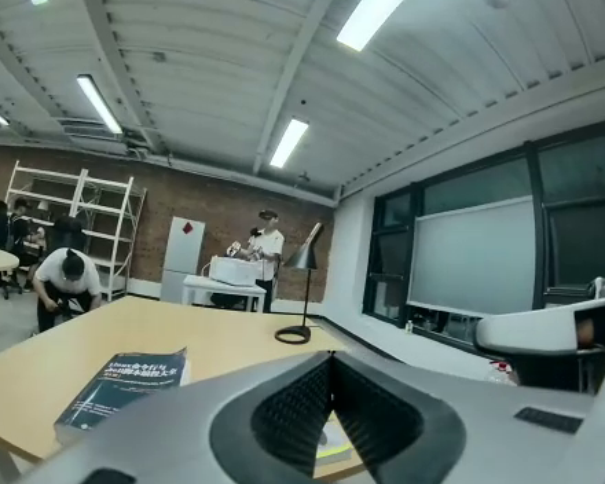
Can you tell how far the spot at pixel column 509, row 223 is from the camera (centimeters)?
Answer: 148.6 centimeters
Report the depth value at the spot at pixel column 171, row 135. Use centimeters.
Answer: 306.9 centimeters
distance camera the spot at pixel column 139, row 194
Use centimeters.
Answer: 331.1 centimeters
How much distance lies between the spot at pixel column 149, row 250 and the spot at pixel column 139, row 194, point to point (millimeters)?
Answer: 1032 millimeters
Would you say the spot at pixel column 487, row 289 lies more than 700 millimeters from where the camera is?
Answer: yes
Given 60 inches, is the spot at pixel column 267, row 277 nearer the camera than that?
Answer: no
